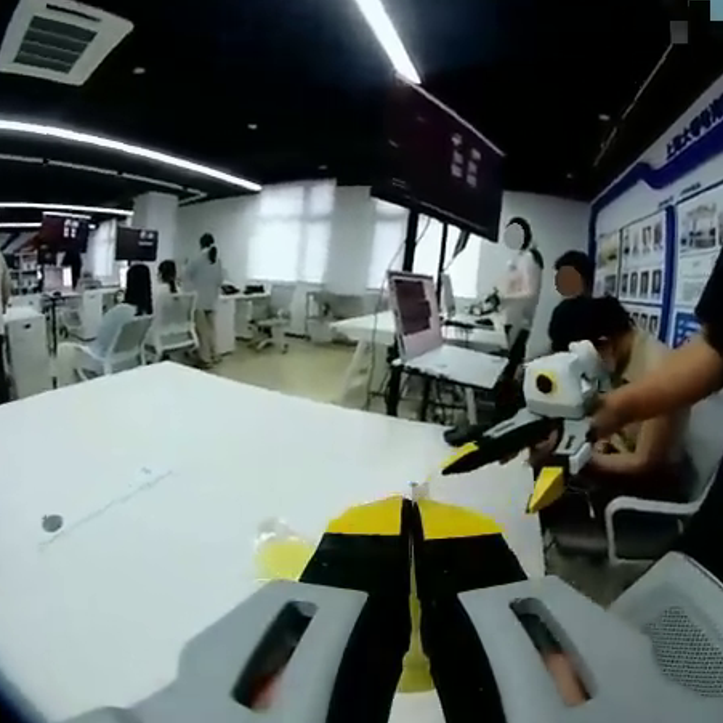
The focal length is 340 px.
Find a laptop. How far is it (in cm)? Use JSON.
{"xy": [414, 300], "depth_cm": 99.1}
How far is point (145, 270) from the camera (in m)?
1.732
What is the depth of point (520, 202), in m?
4.248
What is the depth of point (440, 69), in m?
2.057
